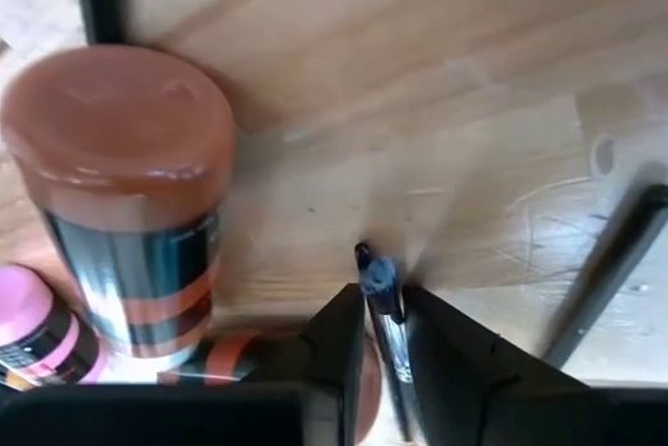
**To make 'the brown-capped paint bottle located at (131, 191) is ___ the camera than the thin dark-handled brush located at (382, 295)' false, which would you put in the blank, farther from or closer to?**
farther from

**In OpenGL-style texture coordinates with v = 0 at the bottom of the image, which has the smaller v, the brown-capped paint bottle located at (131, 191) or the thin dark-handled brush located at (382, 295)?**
the thin dark-handled brush

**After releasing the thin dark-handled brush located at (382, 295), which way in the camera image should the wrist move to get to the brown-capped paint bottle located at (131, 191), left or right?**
left

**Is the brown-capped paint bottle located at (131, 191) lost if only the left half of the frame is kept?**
no

